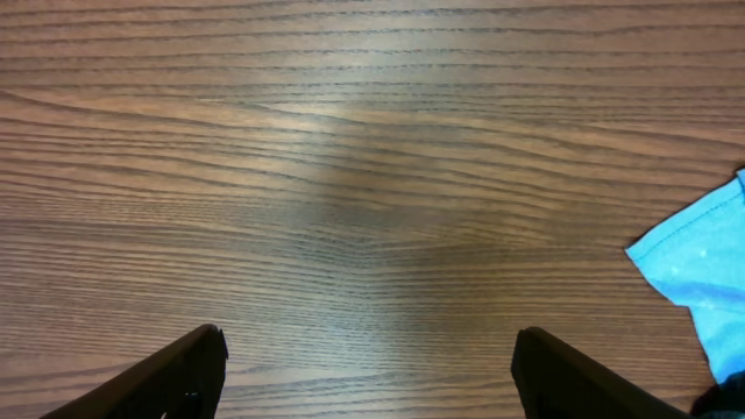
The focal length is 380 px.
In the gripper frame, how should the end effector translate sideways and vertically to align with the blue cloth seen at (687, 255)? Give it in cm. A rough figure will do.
19 to the right, 5 down
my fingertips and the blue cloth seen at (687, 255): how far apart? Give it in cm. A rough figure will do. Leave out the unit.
23
